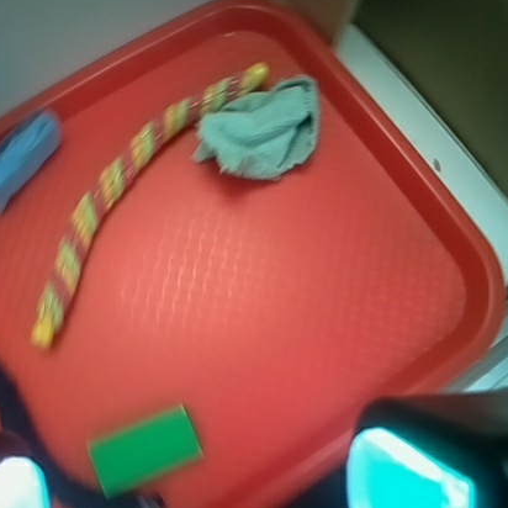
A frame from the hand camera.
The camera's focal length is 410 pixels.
If I want to set a napkin beside the blue sponge on the side away from the green block at 157,445, which side of the blue sponge is that in the image, left or right? -> left
Moving rightward in the image from the green block at 157,445, is the gripper heading toward or away from the blue sponge? -> away from
